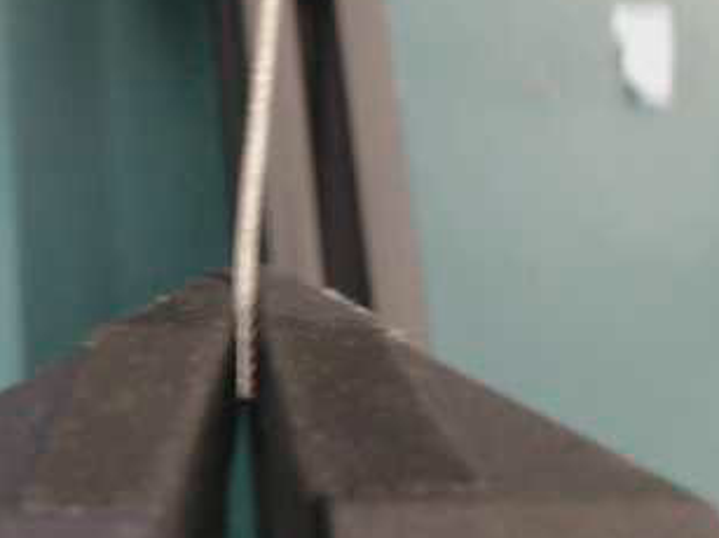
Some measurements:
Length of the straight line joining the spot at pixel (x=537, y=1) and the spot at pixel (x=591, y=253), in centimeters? About 4.5 cm, straight-line.
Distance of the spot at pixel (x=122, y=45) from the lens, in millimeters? Somewhere near 226 mm.
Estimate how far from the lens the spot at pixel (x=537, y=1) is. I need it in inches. Somewhere near 9.9 in.
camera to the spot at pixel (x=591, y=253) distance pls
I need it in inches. I'd say 9.3 in.
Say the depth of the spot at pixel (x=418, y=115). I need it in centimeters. Roughly 23.6 cm.
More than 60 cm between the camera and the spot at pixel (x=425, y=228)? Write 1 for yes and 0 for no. 0
